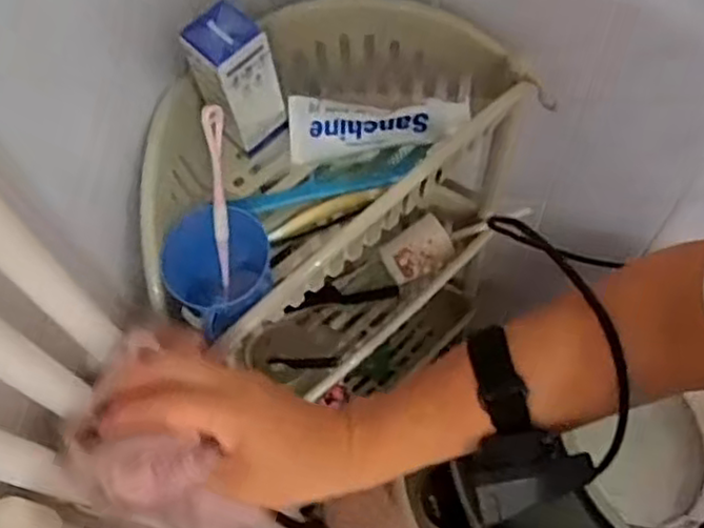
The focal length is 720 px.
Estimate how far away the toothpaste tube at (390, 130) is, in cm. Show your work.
Edge pixels: (287, 118), (468, 121)
True size ~ 16.8 cm
Apparent size = sqrt((468 - 287)**2 + (121 - 118)**2) = 181 px
Depth = focal length * true size / apparent size = 720 * 16.8 / 181 = 66.8 cm
